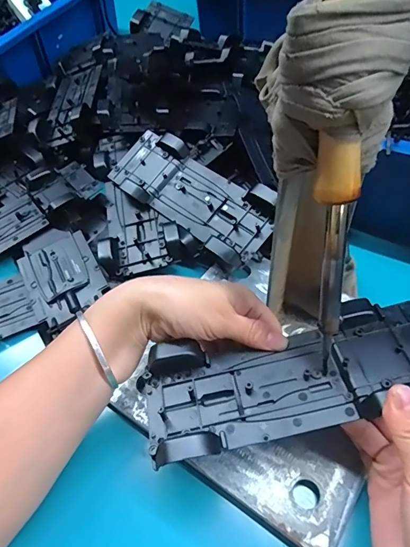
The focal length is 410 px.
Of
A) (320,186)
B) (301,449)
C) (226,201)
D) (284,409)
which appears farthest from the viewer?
(226,201)

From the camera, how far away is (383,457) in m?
0.25

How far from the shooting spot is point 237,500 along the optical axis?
0.27m

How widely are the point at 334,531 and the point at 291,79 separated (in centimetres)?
26.2

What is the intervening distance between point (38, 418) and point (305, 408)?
0.535ft

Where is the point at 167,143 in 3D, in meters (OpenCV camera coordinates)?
(-0.040, -0.140, 0.442)

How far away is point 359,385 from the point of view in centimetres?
25.5

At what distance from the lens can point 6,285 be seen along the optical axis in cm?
40.3

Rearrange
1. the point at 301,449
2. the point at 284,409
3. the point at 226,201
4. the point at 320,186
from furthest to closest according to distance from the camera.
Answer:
the point at 226,201 > the point at 301,449 > the point at 284,409 > the point at 320,186

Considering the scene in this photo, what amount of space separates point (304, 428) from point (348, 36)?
207 millimetres

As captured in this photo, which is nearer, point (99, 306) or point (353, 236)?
point (99, 306)

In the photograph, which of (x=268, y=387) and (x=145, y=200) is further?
(x=145, y=200)

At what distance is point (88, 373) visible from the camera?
0.26 m

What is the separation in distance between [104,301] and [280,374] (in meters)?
0.13

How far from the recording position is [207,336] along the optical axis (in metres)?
0.27

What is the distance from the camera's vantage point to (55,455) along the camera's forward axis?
0.840 feet

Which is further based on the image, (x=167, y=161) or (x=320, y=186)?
(x=167, y=161)

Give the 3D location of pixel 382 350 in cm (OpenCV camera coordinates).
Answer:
(11.6, 5.0, 26.8)

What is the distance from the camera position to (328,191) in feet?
0.67

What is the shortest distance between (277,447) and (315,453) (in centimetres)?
2.6

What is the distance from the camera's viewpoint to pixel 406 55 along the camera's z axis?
0.575ft

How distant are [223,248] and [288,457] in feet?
0.59

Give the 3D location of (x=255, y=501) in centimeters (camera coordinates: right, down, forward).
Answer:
(3.3, 15.0, 26.9)
